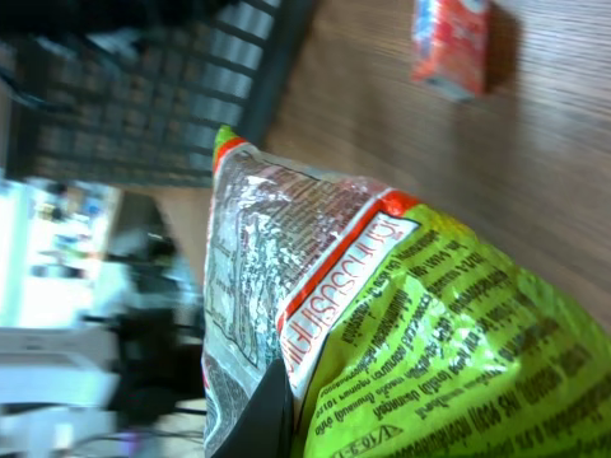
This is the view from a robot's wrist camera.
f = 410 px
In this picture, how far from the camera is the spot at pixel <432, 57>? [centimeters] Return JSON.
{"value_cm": 26.1}
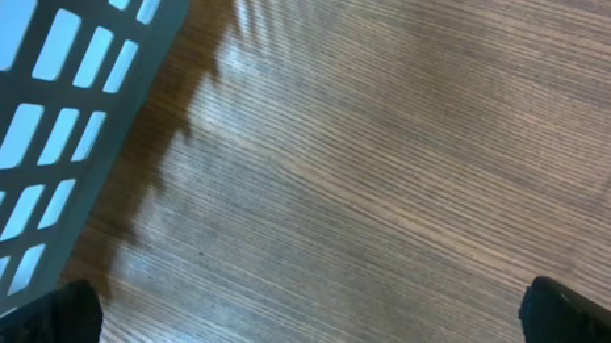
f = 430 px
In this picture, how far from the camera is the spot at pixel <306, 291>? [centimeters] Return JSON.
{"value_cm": 24.0}
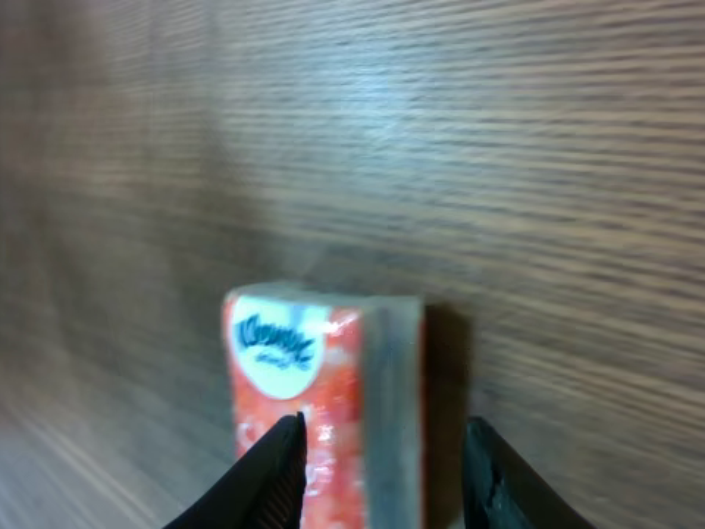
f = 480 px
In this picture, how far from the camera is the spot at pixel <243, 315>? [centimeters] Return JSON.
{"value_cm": 12.5}
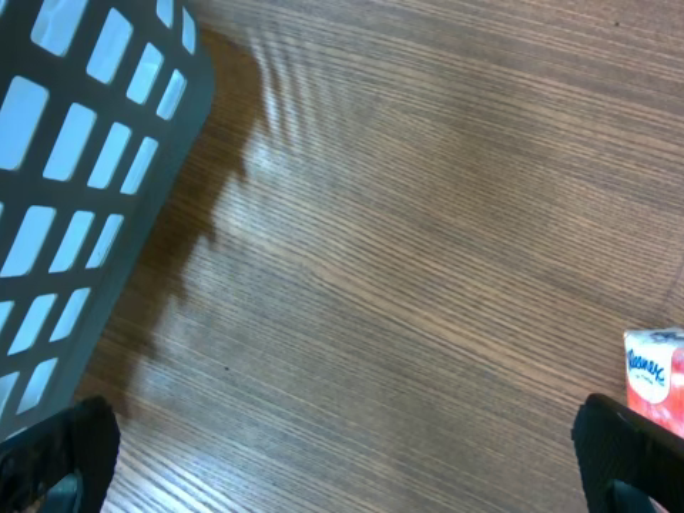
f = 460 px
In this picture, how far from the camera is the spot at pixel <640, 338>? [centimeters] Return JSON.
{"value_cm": 19.7}
